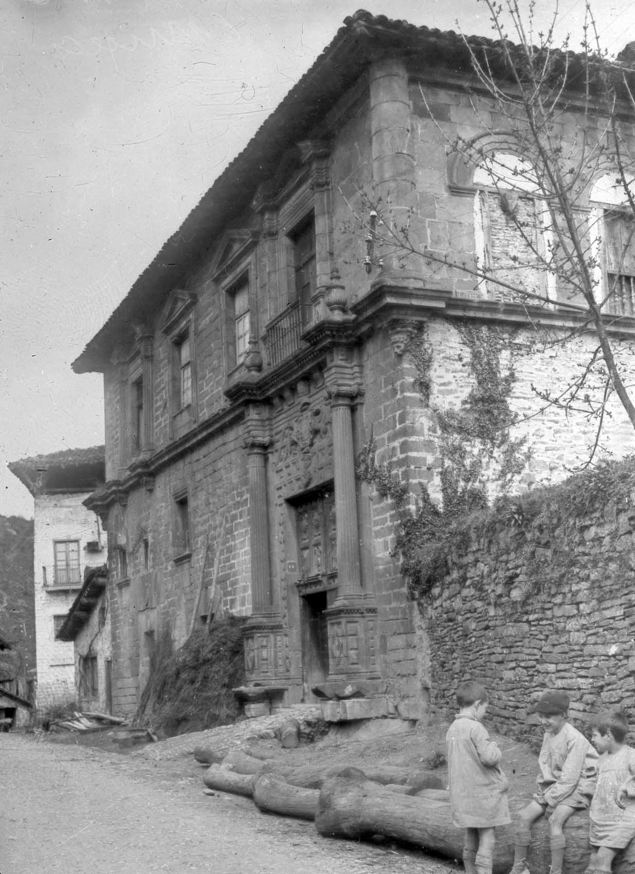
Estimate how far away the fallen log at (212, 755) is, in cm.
1301.6
